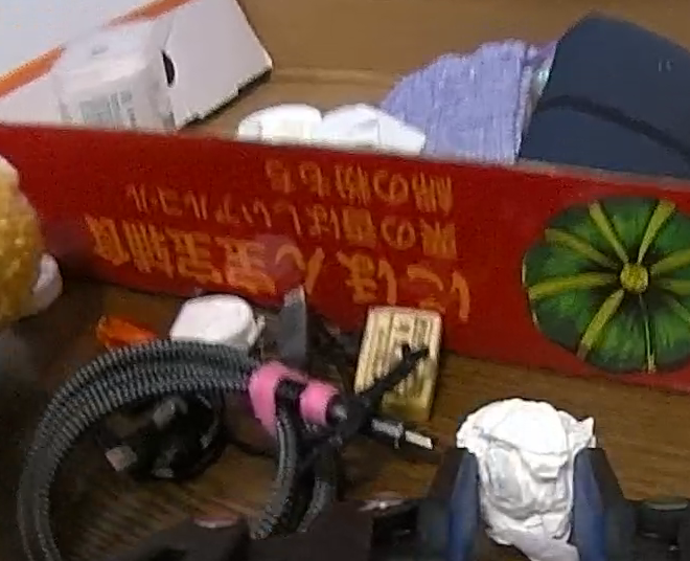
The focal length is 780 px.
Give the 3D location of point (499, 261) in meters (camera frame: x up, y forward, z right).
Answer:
(0.005, 0.212, 0.042)

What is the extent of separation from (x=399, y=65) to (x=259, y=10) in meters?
0.099

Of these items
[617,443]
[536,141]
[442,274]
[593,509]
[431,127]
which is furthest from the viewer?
[431,127]

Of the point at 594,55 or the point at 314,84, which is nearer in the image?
the point at 594,55

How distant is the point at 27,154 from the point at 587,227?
0.210 meters

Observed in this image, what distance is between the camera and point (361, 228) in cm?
22.7

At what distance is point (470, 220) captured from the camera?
208 mm

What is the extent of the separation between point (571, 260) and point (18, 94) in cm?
26.7

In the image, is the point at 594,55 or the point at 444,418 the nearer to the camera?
the point at 444,418

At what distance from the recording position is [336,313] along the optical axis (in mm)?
254

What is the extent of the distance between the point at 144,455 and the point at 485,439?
0.359 ft

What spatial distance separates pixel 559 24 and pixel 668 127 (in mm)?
162

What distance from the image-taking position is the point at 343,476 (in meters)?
0.209

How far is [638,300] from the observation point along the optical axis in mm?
199

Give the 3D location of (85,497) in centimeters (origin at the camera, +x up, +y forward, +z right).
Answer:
(-6.2, 21.4, -7.8)

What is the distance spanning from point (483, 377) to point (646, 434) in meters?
0.053

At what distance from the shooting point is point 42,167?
282mm

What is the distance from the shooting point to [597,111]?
0.828 feet

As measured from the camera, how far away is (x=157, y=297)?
294 mm

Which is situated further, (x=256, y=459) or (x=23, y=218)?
(x=23, y=218)

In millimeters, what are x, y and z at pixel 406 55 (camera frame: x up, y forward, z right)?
(130, 440, 32)

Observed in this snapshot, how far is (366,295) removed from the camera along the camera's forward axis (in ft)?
0.796

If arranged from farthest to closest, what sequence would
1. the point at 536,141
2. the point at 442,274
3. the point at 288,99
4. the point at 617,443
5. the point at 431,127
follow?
the point at 288,99, the point at 431,127, the point at 536,141, the point at 442,274, the point at 617,443
